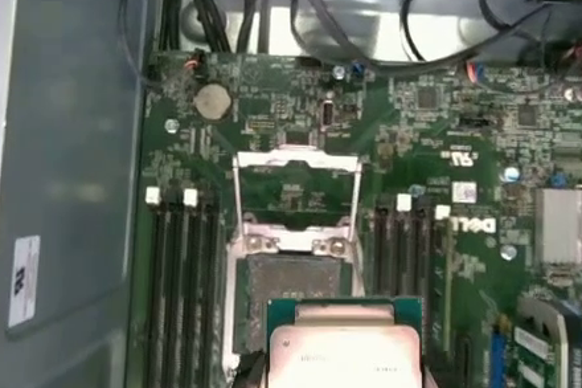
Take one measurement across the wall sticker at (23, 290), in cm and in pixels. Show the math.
Actual size: about 3.1 cm
Edge pixels: (21, 323), (28, 236)
Size in pixels = sqrt((28 - 21)^2 + (323 - 236)^2) = 87 px
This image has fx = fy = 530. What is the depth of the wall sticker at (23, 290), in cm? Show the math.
Depth = focal length * actual size / size in pixels = 530 * 3.1 / 87 = 18.9 cm
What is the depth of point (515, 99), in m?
0.304
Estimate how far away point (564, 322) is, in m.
0.228
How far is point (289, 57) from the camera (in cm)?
30.4
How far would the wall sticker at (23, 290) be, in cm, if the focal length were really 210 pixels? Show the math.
Depth = focal length * actual size / size in pixels = 210 * 3.1 / 87 = 7.5 cm
